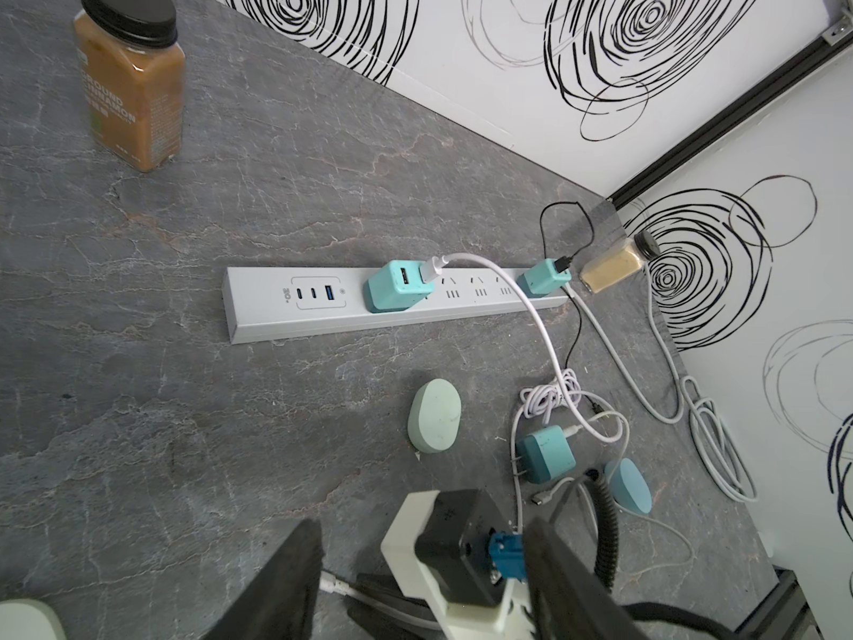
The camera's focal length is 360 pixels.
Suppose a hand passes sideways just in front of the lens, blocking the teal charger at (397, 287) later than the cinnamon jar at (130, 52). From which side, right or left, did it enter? left
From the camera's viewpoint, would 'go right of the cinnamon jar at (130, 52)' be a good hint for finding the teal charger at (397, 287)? yes
